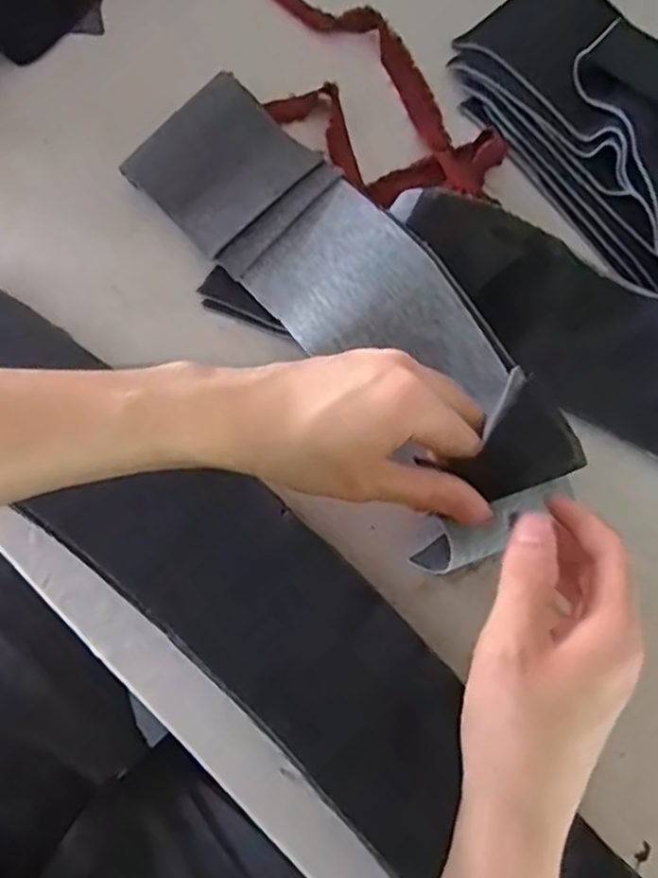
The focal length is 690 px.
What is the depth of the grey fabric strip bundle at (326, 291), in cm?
39.8
